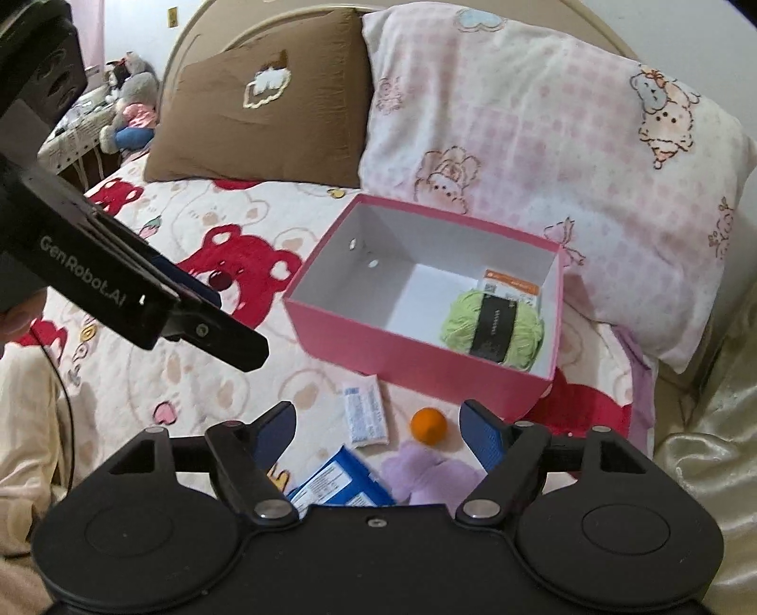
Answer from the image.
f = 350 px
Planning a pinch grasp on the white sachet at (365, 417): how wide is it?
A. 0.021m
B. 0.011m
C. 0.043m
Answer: C
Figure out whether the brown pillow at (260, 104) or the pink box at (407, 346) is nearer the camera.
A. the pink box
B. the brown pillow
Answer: A
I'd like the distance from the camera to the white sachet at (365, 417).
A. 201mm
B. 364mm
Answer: B
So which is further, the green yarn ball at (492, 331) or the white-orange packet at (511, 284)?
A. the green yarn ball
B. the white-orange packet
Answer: B
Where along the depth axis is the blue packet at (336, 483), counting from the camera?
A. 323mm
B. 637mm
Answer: A
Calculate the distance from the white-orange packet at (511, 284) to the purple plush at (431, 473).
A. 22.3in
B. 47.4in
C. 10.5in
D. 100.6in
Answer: C
